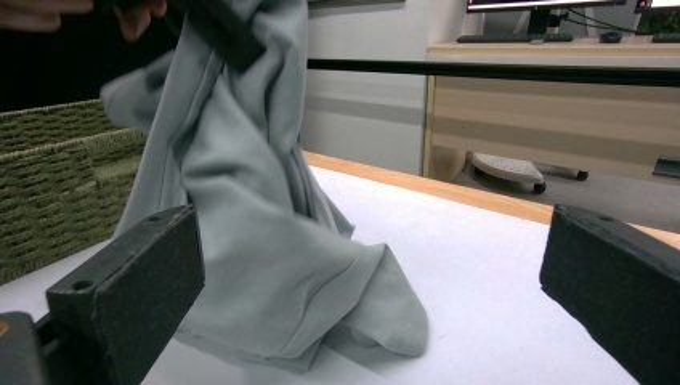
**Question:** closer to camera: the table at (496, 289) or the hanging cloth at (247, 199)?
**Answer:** That would be the hanging cloth.

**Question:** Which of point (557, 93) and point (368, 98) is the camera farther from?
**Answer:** Point (368, 98) sits farther back.

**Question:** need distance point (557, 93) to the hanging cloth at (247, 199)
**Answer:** Somewhere around 1.41 meters.

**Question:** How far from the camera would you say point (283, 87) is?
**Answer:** Looks like 0.21 meters.

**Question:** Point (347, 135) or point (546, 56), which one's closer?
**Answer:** Point (546, 56), I think.

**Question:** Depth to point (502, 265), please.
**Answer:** 0.34 meters, roughly.

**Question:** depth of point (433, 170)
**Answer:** It's 1.74 meters away.

